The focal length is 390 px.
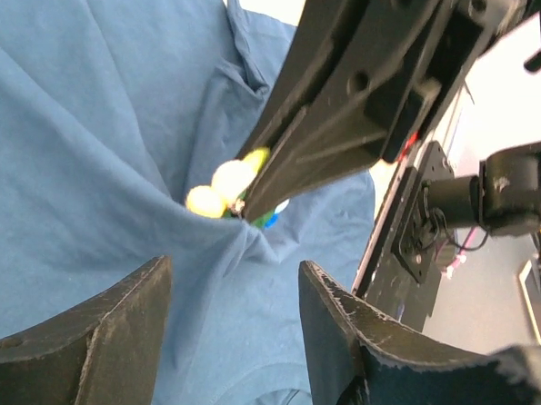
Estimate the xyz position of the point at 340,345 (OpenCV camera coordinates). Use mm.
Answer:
(14, 30, 82)

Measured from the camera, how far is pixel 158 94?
256mm

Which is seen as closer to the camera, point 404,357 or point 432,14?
point 404,357

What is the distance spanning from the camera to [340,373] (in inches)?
3.23

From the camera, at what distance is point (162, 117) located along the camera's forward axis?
255mm

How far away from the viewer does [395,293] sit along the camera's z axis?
0.437m

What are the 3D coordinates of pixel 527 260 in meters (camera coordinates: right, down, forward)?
(0.519, 0.117, 0.810)

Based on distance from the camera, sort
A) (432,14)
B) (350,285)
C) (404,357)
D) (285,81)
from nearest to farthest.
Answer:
(404,357), (432,14), (285,81), (350,285)

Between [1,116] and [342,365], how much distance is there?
19.8 cm

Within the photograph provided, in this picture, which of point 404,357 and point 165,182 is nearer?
point 404,357

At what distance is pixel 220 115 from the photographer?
274mm

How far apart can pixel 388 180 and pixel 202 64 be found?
27.0 centimetres

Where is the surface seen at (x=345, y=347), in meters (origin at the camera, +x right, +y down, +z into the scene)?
(0.015, 0.028, 0.077)

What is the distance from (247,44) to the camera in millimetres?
299

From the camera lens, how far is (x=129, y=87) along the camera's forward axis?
0.241 metres

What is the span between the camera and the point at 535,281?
0.816 meters

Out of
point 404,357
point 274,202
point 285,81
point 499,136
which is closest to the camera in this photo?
point 404,357

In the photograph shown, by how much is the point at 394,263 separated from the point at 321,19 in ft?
1.118

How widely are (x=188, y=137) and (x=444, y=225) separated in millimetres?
342

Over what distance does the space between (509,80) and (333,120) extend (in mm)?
625

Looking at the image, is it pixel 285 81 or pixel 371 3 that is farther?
pixel 285 81

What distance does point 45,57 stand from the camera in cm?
20.6

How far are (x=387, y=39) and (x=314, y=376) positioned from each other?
11.6 cm
